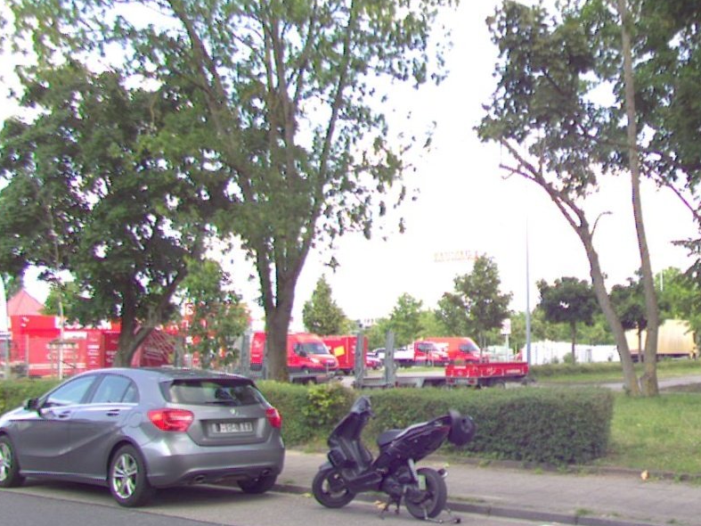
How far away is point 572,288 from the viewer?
1925 inches

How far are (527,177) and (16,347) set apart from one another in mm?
36259

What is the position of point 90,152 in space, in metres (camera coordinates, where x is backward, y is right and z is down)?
(-28.81, -7.59, -3.15)

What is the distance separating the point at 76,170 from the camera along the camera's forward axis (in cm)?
3289

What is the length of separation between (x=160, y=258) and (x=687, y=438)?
21.3 metres

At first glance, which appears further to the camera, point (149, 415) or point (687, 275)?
point (687, 275)

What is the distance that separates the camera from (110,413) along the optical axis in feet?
32.5

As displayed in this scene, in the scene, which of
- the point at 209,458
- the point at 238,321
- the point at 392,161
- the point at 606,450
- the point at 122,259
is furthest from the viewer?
the point at 122,259

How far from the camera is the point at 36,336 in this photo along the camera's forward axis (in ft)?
187

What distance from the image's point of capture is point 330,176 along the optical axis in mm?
24578

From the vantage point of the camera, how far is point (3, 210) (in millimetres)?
28839

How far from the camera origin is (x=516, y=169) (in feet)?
76.6

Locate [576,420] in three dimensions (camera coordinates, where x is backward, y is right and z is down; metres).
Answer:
(-10.30, 2.71, 1.83)

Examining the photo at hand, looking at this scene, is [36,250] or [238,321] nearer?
[238,321]

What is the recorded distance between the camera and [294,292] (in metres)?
25.8

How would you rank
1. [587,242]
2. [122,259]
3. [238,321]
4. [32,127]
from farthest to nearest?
[32,127] > [122,259] > [587,242] > [238,321]

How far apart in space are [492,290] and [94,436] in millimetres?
32791

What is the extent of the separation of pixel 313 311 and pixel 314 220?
32.9 meters

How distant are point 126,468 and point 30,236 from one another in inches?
835

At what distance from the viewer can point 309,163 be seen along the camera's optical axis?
2541 cm

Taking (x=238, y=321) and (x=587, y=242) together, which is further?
(x=587, y=242)

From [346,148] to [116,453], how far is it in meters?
20.4

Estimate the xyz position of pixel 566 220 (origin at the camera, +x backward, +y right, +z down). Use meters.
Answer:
(-24.26, 6.02, -1.17)
